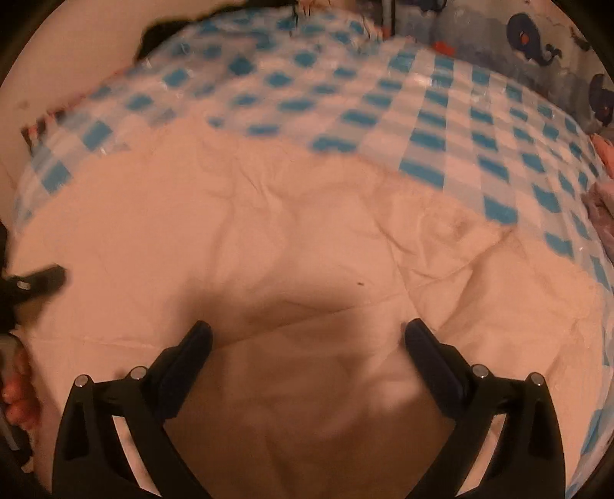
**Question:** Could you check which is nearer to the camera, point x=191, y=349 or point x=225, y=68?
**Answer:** Point x=191, y=349.

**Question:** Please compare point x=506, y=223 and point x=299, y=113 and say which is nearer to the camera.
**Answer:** Point x=506, y=223.

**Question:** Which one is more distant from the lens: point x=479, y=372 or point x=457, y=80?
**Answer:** Point x=457, y=80.

